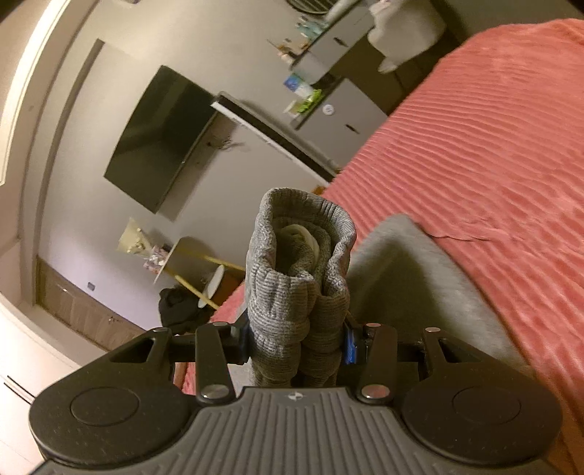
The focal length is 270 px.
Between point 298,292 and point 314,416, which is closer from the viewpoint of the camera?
point 314,416

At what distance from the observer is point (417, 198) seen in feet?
1.067

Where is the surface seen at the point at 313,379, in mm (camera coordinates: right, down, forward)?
(7, 61, 119)

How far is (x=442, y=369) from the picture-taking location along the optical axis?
6.3 centimetres

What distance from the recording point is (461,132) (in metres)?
0.303

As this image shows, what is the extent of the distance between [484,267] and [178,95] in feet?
6.283

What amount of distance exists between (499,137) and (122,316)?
133.68 inches

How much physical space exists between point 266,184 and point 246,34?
1091 mm

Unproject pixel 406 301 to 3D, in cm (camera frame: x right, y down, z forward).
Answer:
(9.0, 4.3, 21.3)

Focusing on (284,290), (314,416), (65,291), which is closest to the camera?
(314,416)

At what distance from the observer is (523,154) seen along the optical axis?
200 mm

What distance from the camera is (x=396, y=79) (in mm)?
1186

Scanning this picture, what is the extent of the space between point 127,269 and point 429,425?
2775 mm

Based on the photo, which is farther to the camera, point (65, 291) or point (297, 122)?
point (65, 291)

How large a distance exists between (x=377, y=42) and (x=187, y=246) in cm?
202.9

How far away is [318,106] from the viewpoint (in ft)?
4.120

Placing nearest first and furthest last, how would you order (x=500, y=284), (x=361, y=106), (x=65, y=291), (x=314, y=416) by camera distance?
1. (x=314, y=416)
2. (x=500, y=284)
3. (x=361, y=106)
4. (x=65, y=291)

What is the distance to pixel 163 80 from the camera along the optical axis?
1.416 meters

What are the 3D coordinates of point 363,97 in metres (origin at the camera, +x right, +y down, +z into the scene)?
(0.334, -0.773, 1.223)

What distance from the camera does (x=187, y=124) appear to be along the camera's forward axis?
1601 millimetres

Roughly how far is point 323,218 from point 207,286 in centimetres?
226.0

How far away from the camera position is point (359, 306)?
25.1cm

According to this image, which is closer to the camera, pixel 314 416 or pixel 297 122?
pixel 314 416
